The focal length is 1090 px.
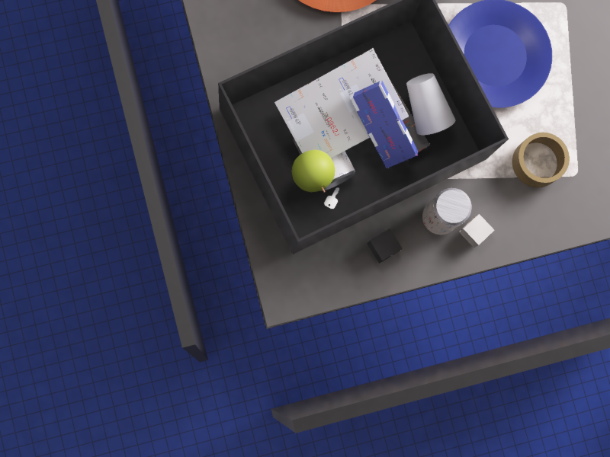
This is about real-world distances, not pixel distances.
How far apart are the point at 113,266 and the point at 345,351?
577 millimetres

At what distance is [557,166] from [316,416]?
2.334 ft

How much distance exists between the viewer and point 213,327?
2540mm

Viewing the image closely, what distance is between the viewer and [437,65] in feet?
6.60

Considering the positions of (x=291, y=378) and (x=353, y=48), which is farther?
(x=291, y=378)

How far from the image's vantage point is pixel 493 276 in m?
2.60

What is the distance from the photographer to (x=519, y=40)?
80.64 inches

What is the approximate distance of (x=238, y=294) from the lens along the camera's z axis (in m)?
2.56

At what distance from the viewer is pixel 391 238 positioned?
6.362ft

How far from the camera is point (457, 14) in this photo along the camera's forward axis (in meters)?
2.03

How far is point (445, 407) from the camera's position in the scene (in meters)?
2.55

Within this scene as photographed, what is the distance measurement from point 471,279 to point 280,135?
803 mm

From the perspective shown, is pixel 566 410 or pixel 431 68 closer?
pixel 431 68

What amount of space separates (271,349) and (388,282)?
64.2 cm

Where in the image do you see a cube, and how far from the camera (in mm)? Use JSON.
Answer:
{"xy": [476, 231], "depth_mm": 1954}

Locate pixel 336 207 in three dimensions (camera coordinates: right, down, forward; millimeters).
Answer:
(57, -38, 1980)

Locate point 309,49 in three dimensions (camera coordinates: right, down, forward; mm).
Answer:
(7, -309, 1887)

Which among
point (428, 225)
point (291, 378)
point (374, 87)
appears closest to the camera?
point (374, 87)
